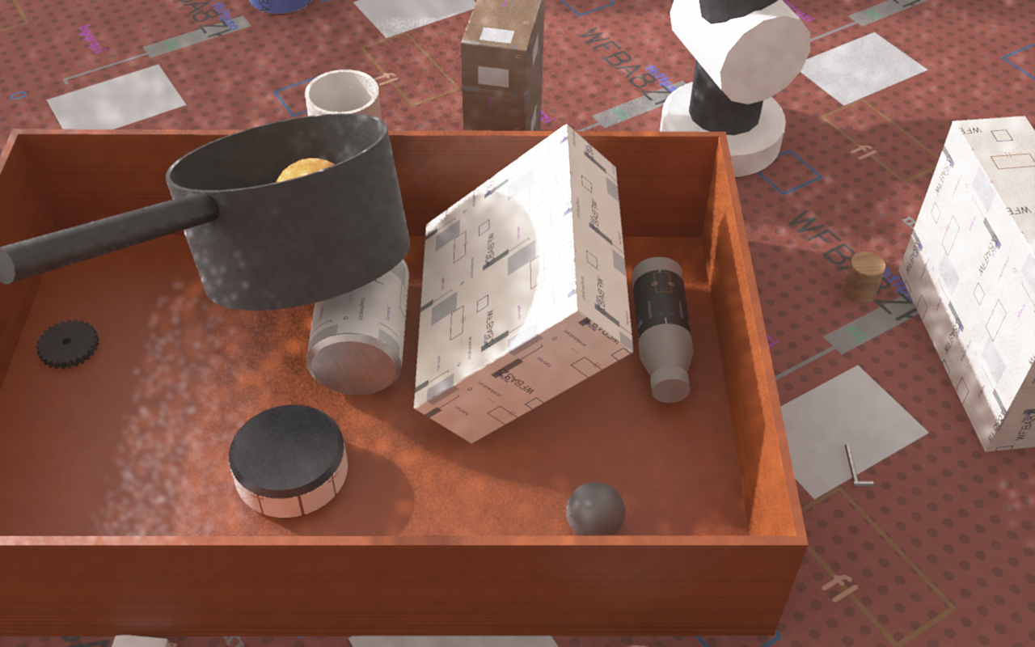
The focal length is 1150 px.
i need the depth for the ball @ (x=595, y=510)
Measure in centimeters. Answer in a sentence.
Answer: The camera is 81.4 centimeters from the ball @ (x=595, y=510).
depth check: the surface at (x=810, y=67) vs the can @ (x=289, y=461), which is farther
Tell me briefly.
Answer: The surface at (x=810, y=67), I'd say.
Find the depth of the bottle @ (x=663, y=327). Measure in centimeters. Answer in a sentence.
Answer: I'd estimate 92.6 centimeters.
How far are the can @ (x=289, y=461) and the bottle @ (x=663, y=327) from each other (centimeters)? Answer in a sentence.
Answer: The distance is about 31.2 centimeters.
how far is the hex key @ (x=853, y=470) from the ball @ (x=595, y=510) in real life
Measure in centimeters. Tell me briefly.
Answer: Roughly 21.7 centimeters.
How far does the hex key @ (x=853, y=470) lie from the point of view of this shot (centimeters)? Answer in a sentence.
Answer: The camera is 88.6 centimeters from the hex key @ (x=853, y=470).
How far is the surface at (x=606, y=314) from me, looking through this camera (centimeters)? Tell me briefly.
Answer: Maybe 81.6 centimeters.
